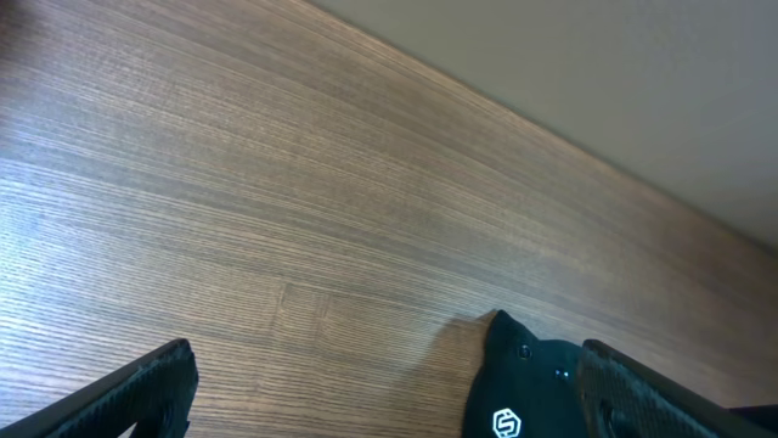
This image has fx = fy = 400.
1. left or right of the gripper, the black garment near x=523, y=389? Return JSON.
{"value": "right"}
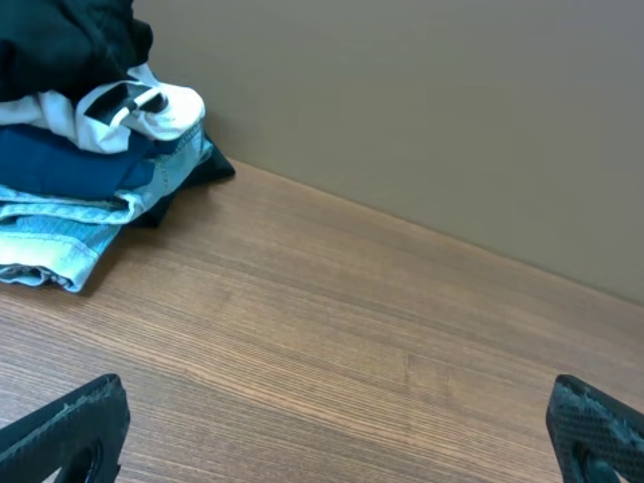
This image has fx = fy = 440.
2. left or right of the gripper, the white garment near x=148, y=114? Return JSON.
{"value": "left"}
